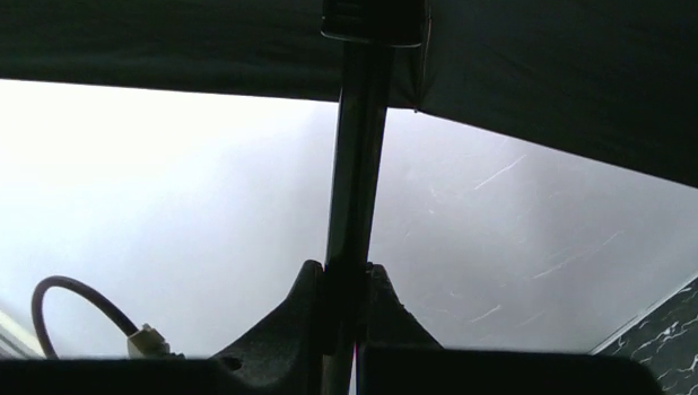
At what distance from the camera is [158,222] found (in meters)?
0.729

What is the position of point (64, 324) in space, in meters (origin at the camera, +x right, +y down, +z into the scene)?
(-0.431, 0.194, 0.755)

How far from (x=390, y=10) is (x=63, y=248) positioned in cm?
76.0

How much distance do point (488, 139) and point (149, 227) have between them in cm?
51.6

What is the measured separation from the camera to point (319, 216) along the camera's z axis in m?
0.738

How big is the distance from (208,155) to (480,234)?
425 mm

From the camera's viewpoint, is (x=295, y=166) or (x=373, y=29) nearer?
(x=373, y=29)

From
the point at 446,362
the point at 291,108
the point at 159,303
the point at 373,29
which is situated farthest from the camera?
the point at 159,303

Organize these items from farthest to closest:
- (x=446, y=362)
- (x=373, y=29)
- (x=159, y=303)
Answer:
(x=159, y=303) → (x=373, y=29) → (x=446, y=362)

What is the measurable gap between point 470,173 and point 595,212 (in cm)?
22.0

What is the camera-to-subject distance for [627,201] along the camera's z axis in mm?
756

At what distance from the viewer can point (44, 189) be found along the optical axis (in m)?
0.711

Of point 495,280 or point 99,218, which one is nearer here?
point 99,218

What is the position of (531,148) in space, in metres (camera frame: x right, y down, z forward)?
(0.276, -0.074, 0.729)

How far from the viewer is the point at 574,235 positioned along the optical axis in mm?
765

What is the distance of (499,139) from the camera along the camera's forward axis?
2.372 feet

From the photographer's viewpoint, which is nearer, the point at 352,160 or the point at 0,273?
the point at 352,160

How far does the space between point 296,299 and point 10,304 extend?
815mm

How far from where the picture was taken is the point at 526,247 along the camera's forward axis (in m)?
0.766

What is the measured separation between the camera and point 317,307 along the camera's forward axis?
0.102 metres

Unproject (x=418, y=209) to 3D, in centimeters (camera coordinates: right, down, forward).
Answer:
(10.7, 1.8, 74.2)

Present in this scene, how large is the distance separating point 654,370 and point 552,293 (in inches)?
7.11

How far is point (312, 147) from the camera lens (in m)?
0.714
